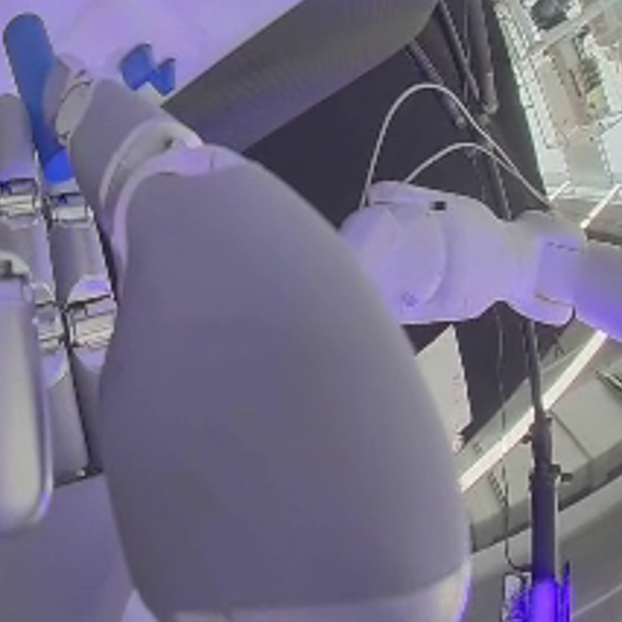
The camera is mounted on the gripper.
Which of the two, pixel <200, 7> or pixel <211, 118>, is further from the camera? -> Pixel <211, 118>
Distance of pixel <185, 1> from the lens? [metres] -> 0.200 meters
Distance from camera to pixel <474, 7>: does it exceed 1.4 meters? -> No
